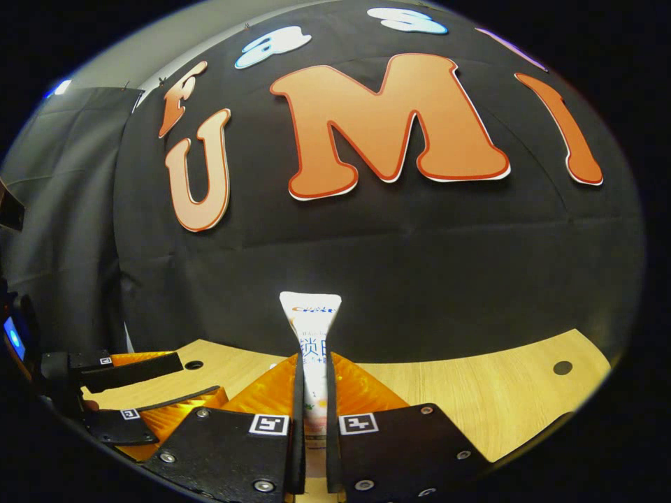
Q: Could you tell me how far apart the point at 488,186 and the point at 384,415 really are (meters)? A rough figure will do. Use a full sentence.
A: A string stretched from the point at 488,186 to the point at 384,415 would measure 0.34 meters.
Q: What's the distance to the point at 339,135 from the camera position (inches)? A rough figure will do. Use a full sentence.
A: The estimated depth of the point at 339,135 from the camera is 12 inches.
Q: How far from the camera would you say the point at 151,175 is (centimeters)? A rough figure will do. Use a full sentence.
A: In camera coordinates, the point at 151,175 has a depth of 52 centimeters.
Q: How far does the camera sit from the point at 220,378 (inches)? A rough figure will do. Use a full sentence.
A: The point at 220,378 appears at a camera distance of 15 inches.
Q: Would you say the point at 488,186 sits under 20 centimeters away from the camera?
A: No.
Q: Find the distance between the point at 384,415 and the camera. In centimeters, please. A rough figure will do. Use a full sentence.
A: From the lens, the point at 384,415 is about 6 centimeters away.
